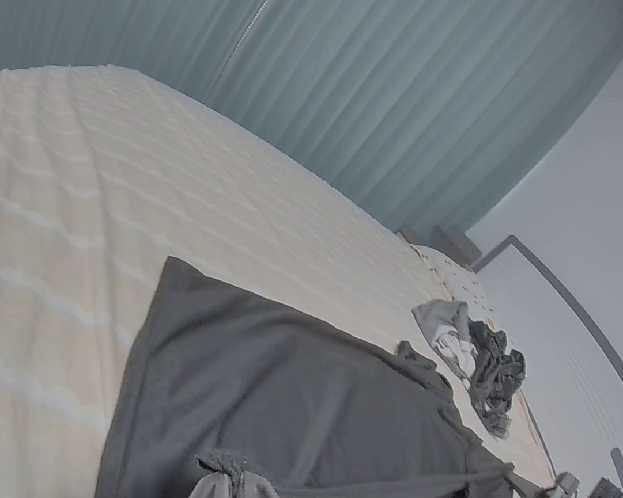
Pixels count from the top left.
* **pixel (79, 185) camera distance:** 301 mm
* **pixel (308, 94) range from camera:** 1531 mm
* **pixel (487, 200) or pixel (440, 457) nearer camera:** Pixel (440, 457)
